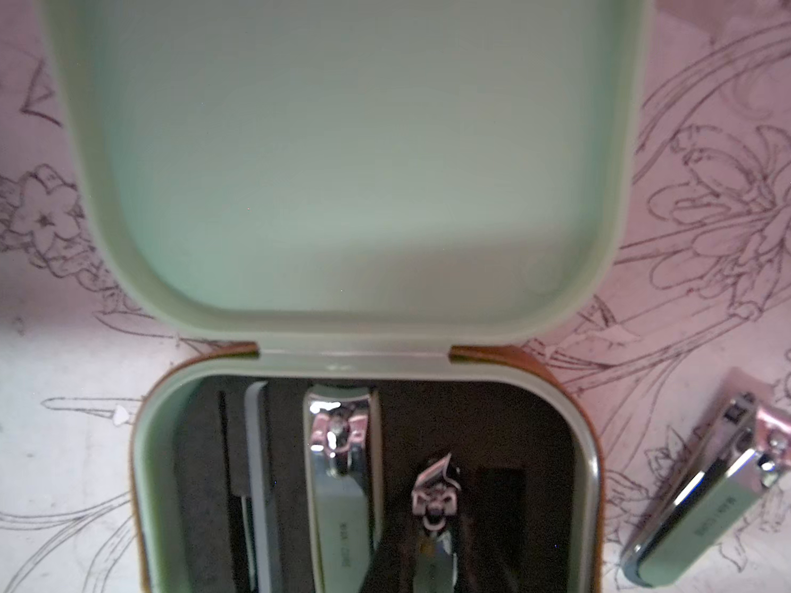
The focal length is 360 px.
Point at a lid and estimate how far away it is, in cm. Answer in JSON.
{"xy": [356, 169], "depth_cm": 8.7}
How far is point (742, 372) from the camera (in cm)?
9.2
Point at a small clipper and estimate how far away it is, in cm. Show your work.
Pixel: (746, 455)
Edge pixels: (655, 586), (777, 410)
Size in the image = √((777 - 655)² + (586 - 410)²) = 214 px
True size ≈ 5.4 cm
Distance from the camera = focal length · true size / size in the image = 360 · 5.4 / 214 = 9.1 cm
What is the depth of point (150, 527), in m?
0.087
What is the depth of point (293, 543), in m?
0.091
